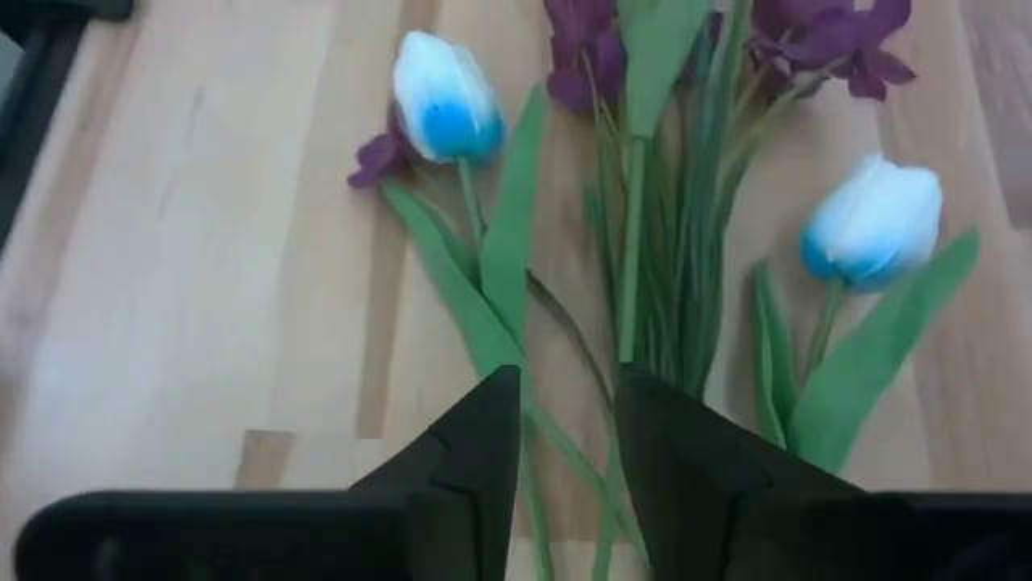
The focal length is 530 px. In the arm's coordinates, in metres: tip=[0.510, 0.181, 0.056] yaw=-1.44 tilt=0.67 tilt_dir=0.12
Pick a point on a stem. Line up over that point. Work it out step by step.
Stem: at (836, 289)
Going straight down, the gripper lands at: (547, 410)
Offset right in the picture: about 0.093 m
Offset up in the picture: about 0.036 m
Picture right, in the arm's axes = (cos(yaw), sin(yaw)) = (cos(-1.44), sin(-1.44)) = (0.130, -0.991)
Picture up, in the arm's axes = (-sin(yaw), cos(yaw)) = (0.991, 0.130)
Move = offset right * picture right + offset up * picture up = 0.093 * (0.130, -0.991) + 0.036 * (0.991, 0.130) = (0.048, -0.087) m
New position = tip + move = (0.510, 0.181) + (0.048, -0.087) = (0.558, 0.094) m
Length of the move = sqrt(0.048^2 + (-0.087)^2) = 0.099 m
Already lined up (within 0.02 m)? 0.099 >= 0.02, so no
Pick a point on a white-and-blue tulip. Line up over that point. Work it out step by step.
White-and-blue tulip: at (873, 228)
Going straight down, the gripper lands at: (547, 410)
Offset right in the picture: about 0.099 m
Offset up in the picture: about 0.052 m
Picture right, in the arm's axes = (cos(yaw), sin(yaw)) = (cos(-1.44), sin(-1.44)) = (0.130, -0.991)
Picture up, in the arm's axes = (-sin(yaw), cos(yaw)) = (0.991, 0.130)
Move = offset right * picture right + offset up * picture up = 0.099 * (0.130, -0.991) + 0.052 * (0.991, 0.130) = (0.064, -0.091) m
New position = tip + move = (0.510, 0.181) + (0.064, -0.091) = (0.574, 0.090) m
Length of the move = sqrt(0.064^2 + (-0.091)^2) = 0.111 m
Already lined up (within 0.02 m)? 0.111 >= 0.02, so no
